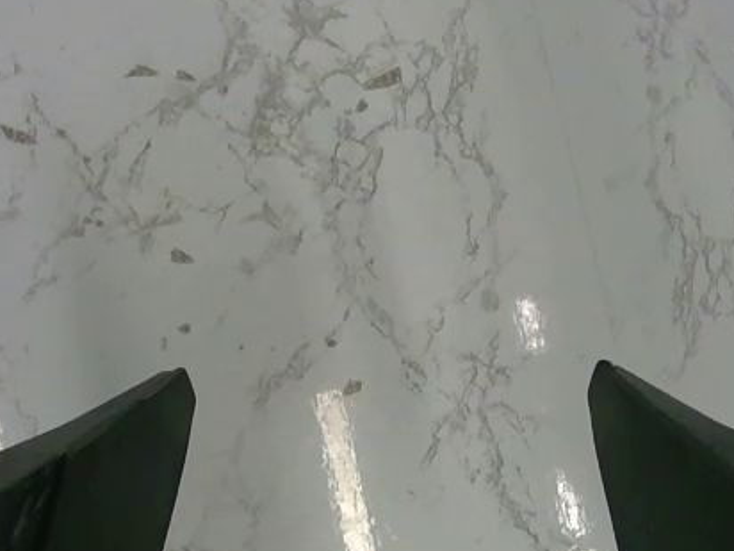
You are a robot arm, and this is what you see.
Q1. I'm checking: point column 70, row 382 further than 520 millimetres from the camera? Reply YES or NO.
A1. NO

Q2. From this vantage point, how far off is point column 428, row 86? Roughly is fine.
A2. Measured from the camera, point column 428, row 86 is 395 millimetres away.

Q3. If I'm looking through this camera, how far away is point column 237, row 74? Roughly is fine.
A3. The distance between the lens and point column 237, row 74 is 357 millimetres.

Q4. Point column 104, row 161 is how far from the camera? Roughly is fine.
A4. The estimated depth of point column 104, row 161 from the camera is 327 millimetres.

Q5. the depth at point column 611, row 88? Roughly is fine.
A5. The camera is separated from point column 611, row 88 by 444 millimetres.

